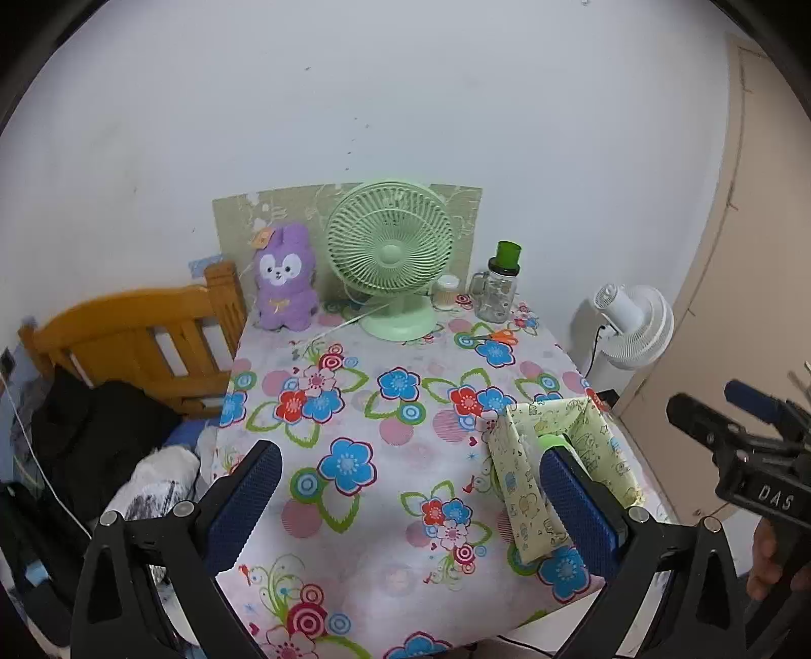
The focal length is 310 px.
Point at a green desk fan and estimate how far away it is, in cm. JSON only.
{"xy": [390, 234], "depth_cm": 45.3}
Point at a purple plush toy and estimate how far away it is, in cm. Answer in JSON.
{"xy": [285, 264], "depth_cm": 58.0}
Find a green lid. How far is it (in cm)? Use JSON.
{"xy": [508, 252], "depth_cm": 61.2}
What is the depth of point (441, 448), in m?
0.462
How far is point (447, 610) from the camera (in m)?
0.279
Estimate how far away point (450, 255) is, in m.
0.513
